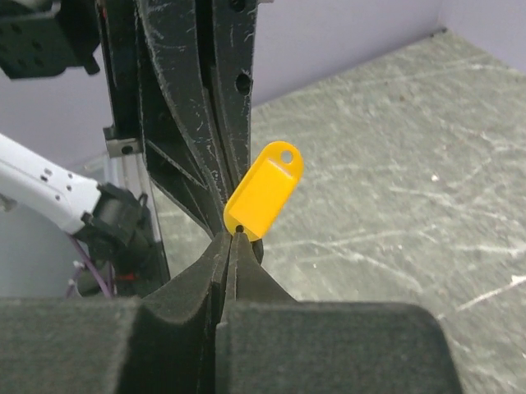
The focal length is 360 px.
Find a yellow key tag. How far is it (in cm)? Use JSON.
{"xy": [260, 194], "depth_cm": 15.2}
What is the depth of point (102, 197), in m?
0.467
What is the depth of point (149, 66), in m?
0.155
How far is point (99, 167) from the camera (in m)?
0.739
